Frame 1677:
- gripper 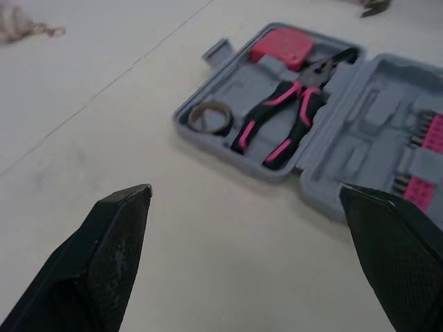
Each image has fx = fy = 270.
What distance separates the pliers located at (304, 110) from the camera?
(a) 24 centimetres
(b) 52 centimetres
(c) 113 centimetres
(a)

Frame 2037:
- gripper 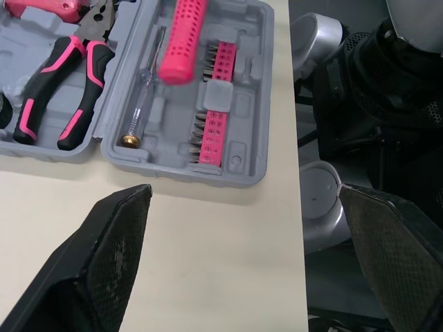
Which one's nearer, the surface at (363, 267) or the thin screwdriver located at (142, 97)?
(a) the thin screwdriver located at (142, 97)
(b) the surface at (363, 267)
(b)

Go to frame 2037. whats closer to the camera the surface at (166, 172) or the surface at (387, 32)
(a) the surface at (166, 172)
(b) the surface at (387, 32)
(a)

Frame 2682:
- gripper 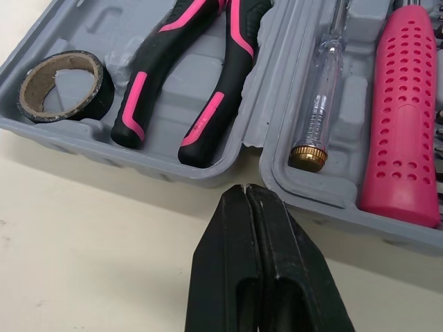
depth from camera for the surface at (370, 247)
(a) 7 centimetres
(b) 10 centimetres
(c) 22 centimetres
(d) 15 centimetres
(b)

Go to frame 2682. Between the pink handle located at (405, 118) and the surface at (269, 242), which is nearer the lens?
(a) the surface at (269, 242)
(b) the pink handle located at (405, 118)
(a)

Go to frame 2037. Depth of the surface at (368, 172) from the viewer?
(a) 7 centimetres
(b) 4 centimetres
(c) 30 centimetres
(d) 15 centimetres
(c)

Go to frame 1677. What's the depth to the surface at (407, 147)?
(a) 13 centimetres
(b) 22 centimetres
(b)

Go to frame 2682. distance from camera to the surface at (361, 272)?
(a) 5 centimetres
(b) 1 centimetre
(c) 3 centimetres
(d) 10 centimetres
(d)

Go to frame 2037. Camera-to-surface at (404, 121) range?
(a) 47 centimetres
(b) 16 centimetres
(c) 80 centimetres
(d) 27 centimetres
(d)

